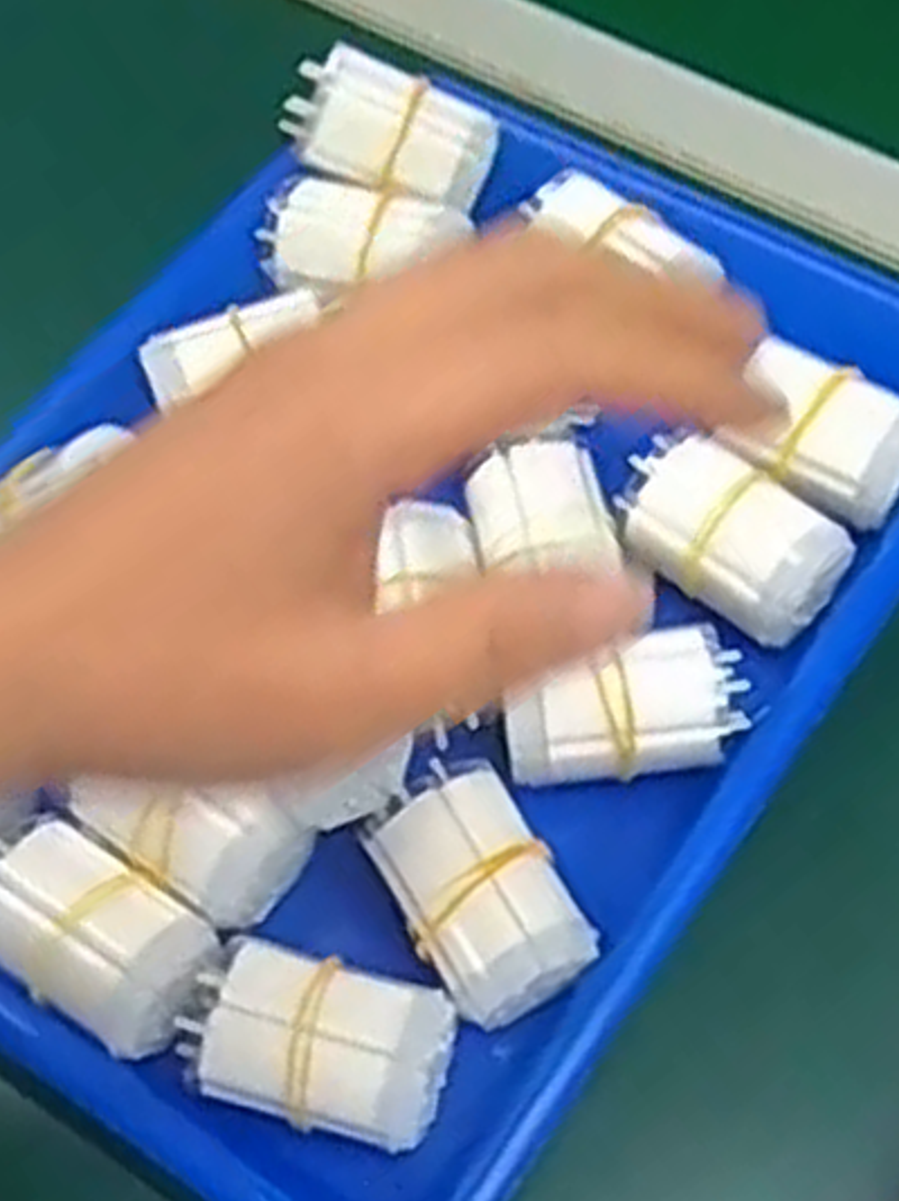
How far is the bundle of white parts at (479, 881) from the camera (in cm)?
43.7
